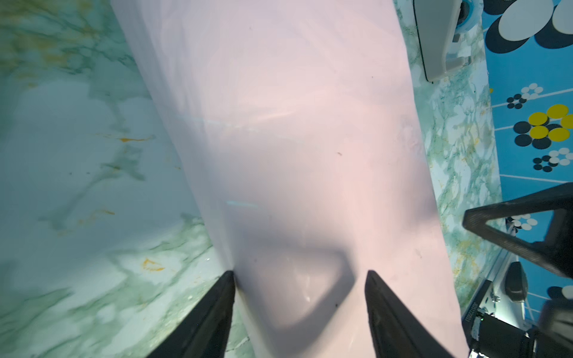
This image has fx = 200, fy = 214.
What's the distance between the point at column 377, row 53 and the wrapping paper near column 294, row 123? Answer: about 7.0 cm
Work out how far the wrapping paper near column 294, row 123 is from the camera's viewpoint. Answer: about 8.4 cm
Depth check: which is nearer the camera, the point at column 198, row 21 or the point at column 353, row 234? Answer: the point at column 198, row 21
how far apart the point at column 86, row 322 and the point at column 312, row 76 Answer: about 16.6 cm
Distance, the point at column 329, row 239 to the point at column 533, row 152? Answer: about 67.0 cm
Distance between the point at column 198, row 21 and the point at column 353, row 234 please Answer: about 10.6 cm
